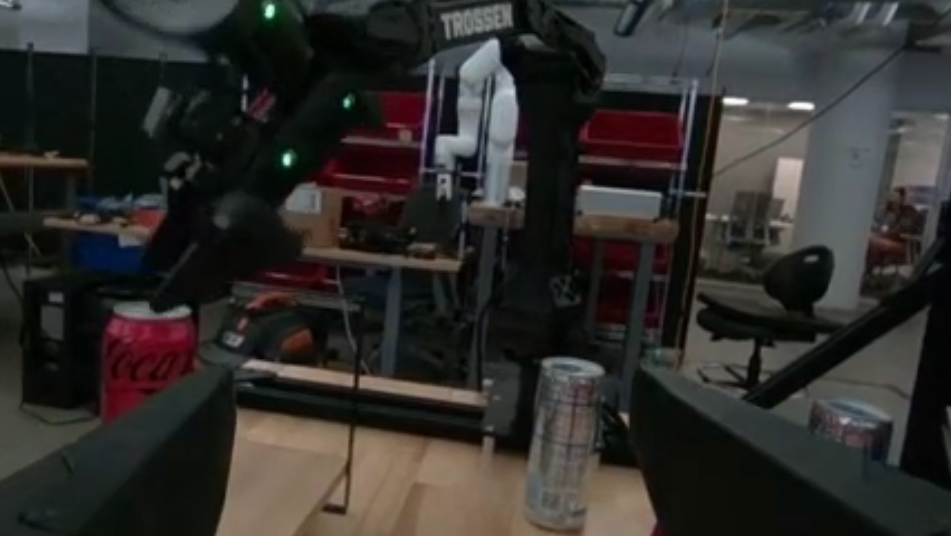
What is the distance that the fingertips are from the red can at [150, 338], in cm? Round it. It's 45 cm.
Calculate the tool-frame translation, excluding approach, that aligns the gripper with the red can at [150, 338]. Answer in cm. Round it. It's 18 cm left and 16 cm down in the gripper's frame.
